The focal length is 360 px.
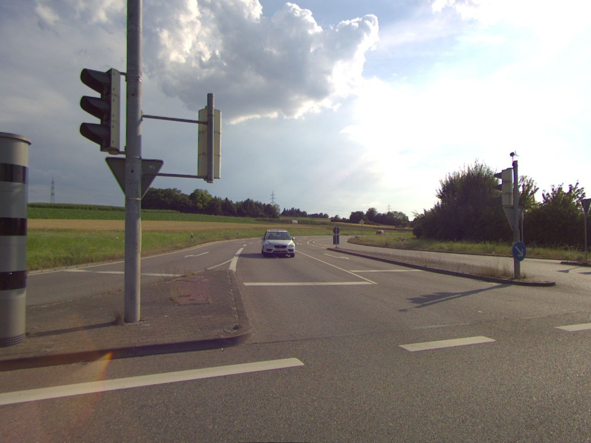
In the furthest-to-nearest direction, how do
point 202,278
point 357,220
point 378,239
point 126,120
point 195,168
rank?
point 357,220
point 378,239
point 202,278
point 195,168
point 126,120

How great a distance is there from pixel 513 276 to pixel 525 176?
33.5m

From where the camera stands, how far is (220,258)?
16.6 metres

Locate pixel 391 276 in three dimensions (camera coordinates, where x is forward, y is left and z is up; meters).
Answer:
(11.58, -3.01, -1.66)

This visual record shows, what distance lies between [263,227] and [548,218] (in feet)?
153

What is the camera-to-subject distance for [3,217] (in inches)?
159

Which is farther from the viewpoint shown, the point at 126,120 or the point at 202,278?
the point at 202,278

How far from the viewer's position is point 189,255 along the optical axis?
17.7 m

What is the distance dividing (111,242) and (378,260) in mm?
14753

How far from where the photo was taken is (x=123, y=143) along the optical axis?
5262mm

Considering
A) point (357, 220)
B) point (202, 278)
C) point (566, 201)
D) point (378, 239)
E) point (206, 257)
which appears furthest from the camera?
point (357, 220)

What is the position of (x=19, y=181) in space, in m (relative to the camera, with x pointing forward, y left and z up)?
(4.24, 3.32, 0.47)

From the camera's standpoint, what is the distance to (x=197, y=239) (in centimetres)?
3178

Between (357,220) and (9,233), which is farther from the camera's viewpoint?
(357,220)

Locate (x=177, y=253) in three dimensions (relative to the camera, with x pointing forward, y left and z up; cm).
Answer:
(1891, 622, -163)

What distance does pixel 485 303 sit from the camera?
24.5ft

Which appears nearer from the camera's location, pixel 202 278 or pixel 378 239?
pixel 202 278

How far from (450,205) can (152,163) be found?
4503 centimetres

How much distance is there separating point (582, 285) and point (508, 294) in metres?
3.26

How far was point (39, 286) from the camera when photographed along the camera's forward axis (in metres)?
8.26

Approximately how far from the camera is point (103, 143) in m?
5.14

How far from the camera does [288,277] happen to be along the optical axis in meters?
10.6

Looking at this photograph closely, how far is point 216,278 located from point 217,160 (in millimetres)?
4158
